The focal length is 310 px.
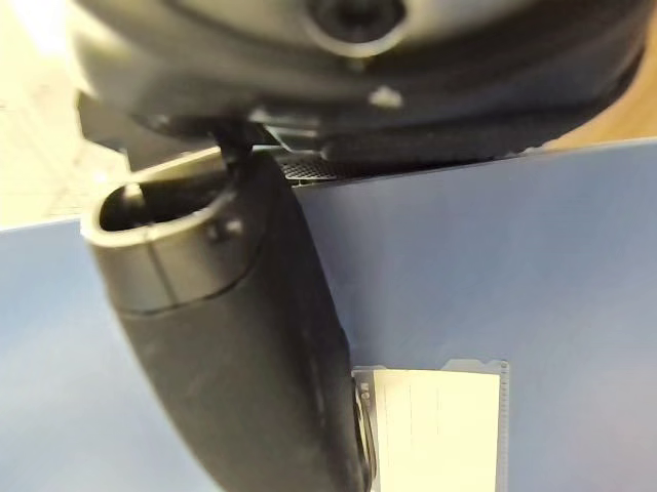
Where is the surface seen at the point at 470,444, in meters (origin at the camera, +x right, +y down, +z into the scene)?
(0.057, 0.082, 0.132)

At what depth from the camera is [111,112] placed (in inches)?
2.21

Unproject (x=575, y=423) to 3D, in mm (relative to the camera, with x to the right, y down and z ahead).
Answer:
(93, 67, 119)

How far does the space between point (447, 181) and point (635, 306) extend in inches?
2.62

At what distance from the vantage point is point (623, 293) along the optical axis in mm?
90

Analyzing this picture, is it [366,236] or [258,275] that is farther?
[366,236]

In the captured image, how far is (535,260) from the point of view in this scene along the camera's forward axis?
83 mm

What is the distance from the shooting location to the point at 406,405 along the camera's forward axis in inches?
4.88

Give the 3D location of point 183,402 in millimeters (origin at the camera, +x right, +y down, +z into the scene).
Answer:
(-35, 35, 72)

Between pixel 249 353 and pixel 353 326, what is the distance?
0.163 ft

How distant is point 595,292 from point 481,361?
0.122 feet

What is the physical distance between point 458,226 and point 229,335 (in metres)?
0.075

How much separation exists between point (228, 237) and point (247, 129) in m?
0.023

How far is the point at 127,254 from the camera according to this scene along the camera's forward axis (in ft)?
0.192

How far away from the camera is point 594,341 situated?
0.092 meters

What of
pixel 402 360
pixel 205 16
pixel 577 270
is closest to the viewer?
pixel 205 16

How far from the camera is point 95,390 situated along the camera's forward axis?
116 millimetres

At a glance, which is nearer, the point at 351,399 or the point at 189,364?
the point at 189,364

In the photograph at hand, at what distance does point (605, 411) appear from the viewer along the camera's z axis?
109 millimetres

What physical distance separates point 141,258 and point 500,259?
91mm

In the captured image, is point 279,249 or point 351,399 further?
point 351,399

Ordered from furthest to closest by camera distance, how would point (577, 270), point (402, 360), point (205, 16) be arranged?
point (402, 360)
point (577, 270)
point (205, 16)

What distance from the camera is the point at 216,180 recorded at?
6.2cm
